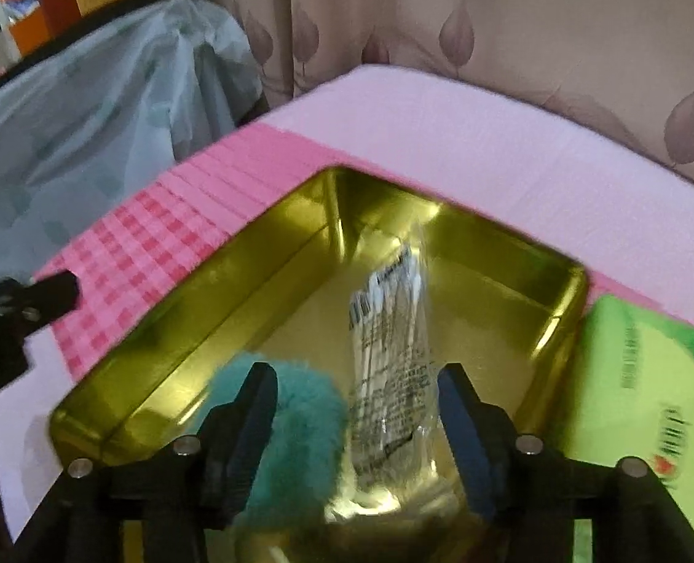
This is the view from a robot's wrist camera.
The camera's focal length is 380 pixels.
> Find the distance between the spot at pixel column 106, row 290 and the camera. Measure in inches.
10.0 in
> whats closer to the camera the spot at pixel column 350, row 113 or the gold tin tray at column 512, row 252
the gold tin tray at column 512, row 252
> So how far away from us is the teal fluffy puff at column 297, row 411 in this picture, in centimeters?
16.1 cm
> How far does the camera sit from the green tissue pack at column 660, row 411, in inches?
3.8 in
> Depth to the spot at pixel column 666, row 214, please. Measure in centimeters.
24.6 cm
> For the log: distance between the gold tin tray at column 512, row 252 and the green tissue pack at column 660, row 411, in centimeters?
11.9 cm
